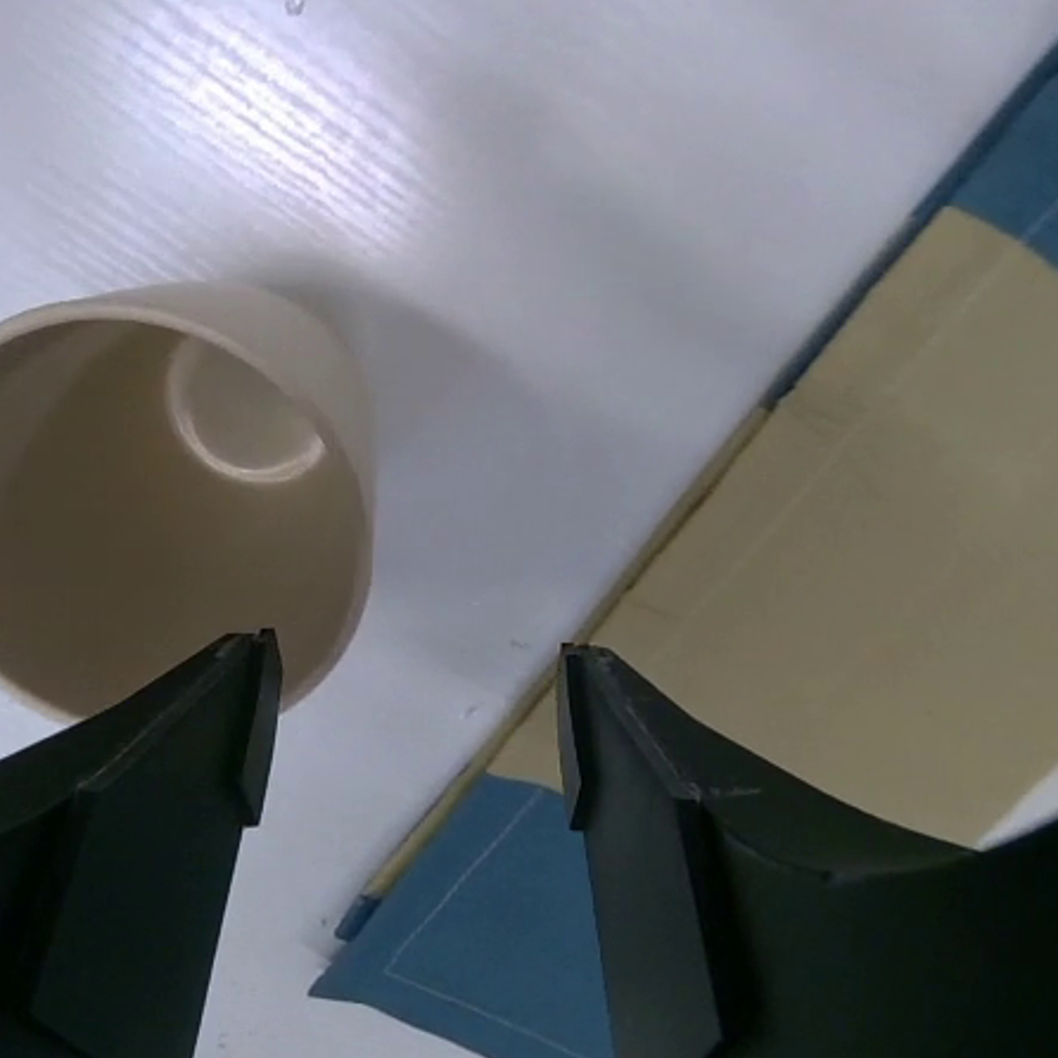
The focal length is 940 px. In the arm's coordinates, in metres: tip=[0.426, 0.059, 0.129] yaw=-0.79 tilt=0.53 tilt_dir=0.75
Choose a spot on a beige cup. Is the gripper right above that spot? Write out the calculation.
Beige cup: at (134, 477)
Spot straight below the gripper: (423, 475)
Error right in the picture ~ -0.069 m
Error up in the picture ~ 0.008 m
Picture right, in the arm's axes = (cos(yaw), sin(yaw)) = (cos(-0.79), sin(-0.79)) = (0.704, -0.710)
Picture up, in the arm's axes = (-sin(yaw), cos(yaw)) = (0.710, 0.704)
Move = error right * picture right + error up * picture up = -0.069 * (0.704, -0.710) + 0.008 * (0.710, 0.704) = (-0.043, 0.055) m
New position = tip + move = (0.426, 0.059) + (-0.043, 0.055) = (0.383, 0.114) m
Distance to move = sqrt((-0.043)**2 + 0.055**2) = 0.070 m
Lined up (within 0.02 m)? 0.070 >= 0.02, so no
